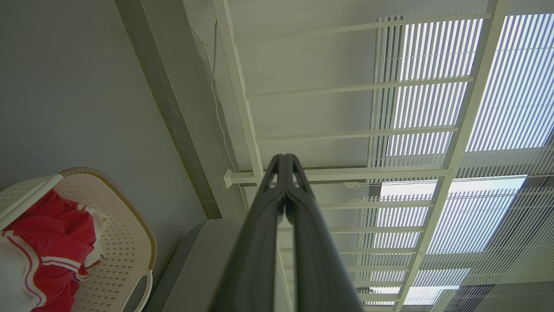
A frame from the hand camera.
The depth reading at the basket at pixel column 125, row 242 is 17.6 in.
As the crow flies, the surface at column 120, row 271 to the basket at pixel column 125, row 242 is 2.2 in.
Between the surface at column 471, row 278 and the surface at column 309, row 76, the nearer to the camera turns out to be the surface at column 309, row 76.
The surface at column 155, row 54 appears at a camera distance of 23.4 in.
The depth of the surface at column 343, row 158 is 41.6 in.
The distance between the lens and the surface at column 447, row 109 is 31.2 in.
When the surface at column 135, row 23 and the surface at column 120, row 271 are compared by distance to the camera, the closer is the surface at column 120, row 271.
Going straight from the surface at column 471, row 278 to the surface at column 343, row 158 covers 54.5 in.
